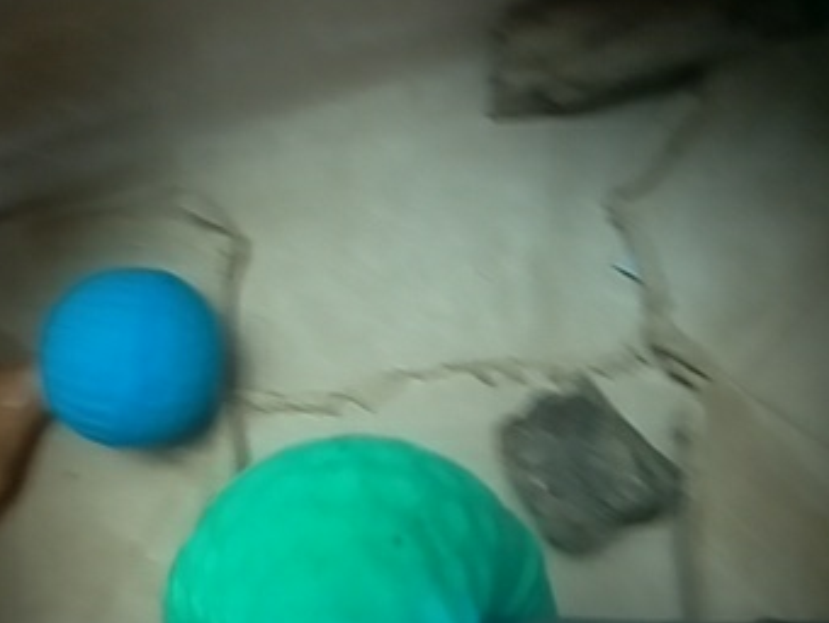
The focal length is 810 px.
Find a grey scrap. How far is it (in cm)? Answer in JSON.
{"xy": [587, 475], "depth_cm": 16.5}
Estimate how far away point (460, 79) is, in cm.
19.1
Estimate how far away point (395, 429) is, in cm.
19.4
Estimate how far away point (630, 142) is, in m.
0.18
